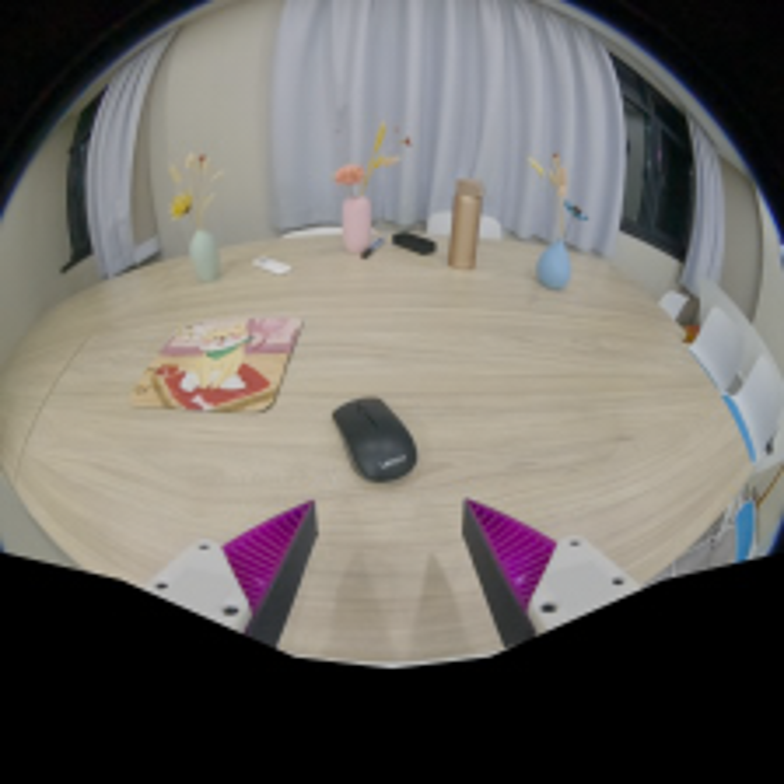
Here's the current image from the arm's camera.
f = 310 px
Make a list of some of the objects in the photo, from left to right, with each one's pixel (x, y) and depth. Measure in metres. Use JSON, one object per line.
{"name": "white plastic object", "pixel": [201, 579], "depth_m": 0.070}
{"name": "light green vase", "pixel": [204, 253], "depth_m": 0.551}
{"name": "cartoon mouse pad", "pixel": [222, 365], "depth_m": 0.388}
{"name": "white plastic object", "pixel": [267, 264], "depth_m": 0.655}
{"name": "pink vase", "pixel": [355, 208], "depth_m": 0.625}
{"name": "black computer mouse", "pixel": [376, 442], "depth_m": 0.273}
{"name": "black case", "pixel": [407, 239], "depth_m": 0.741}
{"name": "white chair", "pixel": [439, 222], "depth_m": 1.138}
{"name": "gold metal bottle", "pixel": [463, 239], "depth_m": 0.612}
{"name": "blue vase", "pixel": [554, 264], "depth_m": 0.574}
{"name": "white plastic object", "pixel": [579, 579], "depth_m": 0.070}

